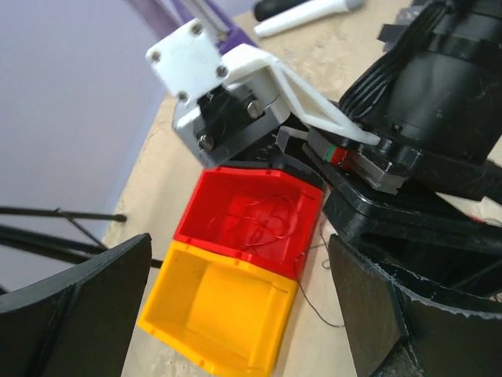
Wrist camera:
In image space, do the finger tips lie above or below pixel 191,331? above
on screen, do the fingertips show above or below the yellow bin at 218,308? above
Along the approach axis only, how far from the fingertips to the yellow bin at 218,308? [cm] around 8.6 centimetres
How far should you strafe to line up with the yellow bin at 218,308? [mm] 45 millimetres to the left
